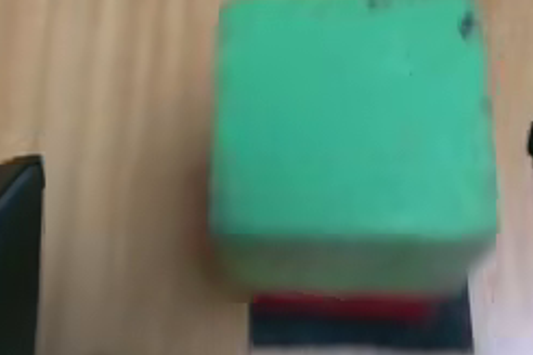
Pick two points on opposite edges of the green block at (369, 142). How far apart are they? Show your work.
Actual size ≈ 4.5 cm
Endpoints: (213, 142), (492, 142)
Apparent size = 492 - 213 = 279 px
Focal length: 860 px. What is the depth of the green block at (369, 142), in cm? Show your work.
Depth = focal length · actual size / apparent size = 860 · 4.5 / 279 = 13.9 cm
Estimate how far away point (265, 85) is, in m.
0.144
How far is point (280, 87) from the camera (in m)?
0.144
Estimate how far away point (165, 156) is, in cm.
21.4
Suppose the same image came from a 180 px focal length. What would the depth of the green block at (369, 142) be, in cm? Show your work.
Depth = focal length · actual size / apparent size = 180 · 4.5 / 279 = 2.9 cm
